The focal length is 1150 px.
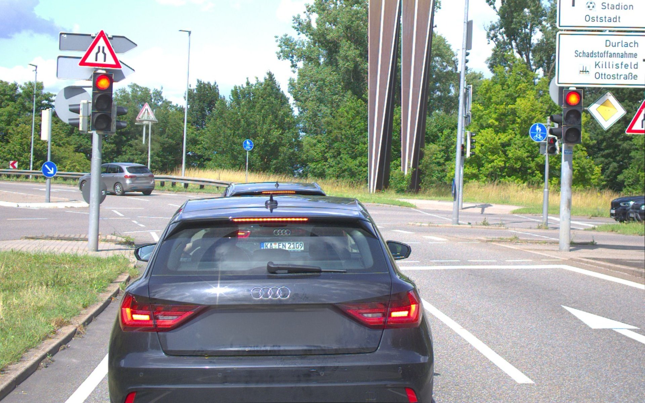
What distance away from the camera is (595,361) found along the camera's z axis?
9698 millimetres

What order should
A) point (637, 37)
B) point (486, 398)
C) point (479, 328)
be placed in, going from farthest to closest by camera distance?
point (637, 37) → point (479, 328) → point (486, 398)

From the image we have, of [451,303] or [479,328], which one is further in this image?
[451,303]

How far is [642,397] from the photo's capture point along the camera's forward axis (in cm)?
823

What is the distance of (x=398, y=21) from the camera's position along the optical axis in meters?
64.5

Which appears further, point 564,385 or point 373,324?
point 564,385

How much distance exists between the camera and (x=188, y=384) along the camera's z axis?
5620 millimetres

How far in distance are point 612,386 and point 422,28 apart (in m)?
56.4

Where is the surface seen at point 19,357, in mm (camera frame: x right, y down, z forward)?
(-2326, 1229, 8912)

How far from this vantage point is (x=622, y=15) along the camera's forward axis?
23385 mm

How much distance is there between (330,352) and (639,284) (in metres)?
11.6

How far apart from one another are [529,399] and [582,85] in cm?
1621

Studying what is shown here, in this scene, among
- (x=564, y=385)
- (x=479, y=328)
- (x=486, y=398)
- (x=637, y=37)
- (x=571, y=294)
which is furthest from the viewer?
(x=637, y=37)

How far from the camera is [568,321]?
1242cm

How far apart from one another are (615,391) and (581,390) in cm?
24

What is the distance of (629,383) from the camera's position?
874 cm

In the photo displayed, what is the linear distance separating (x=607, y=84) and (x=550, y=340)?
13276 mm

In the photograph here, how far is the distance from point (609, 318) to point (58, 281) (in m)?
6.90

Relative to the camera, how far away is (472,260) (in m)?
20.5

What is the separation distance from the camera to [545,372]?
29.8 feet

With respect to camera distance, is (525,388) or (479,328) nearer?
(525,388)

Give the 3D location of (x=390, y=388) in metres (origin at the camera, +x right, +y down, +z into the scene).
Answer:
(0.35, 0.94, 5.71)

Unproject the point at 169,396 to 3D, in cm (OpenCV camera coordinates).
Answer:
(-74, 97, 566)
